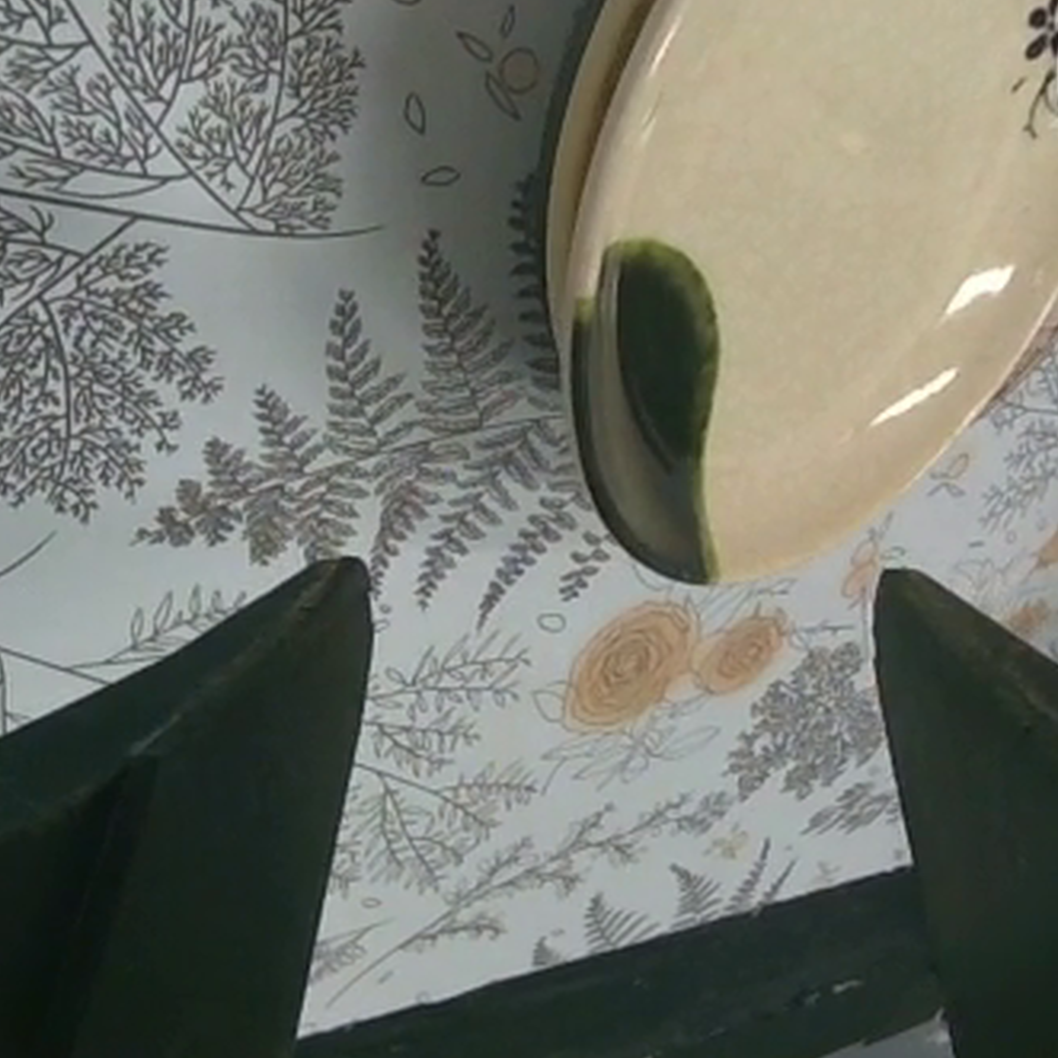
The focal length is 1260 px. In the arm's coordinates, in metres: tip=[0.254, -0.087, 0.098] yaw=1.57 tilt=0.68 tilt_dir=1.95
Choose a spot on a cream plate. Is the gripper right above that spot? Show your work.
Cream plate: pixel (871, 110)
Spot straight below the gripper: (311, 300)
Error right in the image ≈ 0.094 m
Error up in the image ≈ 0.019 m
Image right, in the arm's axes = (cos(yaw), sin(yaw)) = (cos(1.57), sin(1.57)) = (0.001, 1.000)
Image up, in the arm's axes = (-sin(yaw), cos(yaw)) = (-1.000, 0.001)
Move = error right × image right + error up × image up = 0.094 × (0.001, 1.000) + 0.019 × (-1.000, 0.001) = (-0.019, 0.094) m
New position = tip + move = (0.254, -0.087) + (-0.019, 0.094) = (0.235, 0.007) m
Length of the move = √((-0.019)² + 0.094²) = 0.096 m
Lined up (within 0.02 m)? 0.096 ≥ 0.02, so no
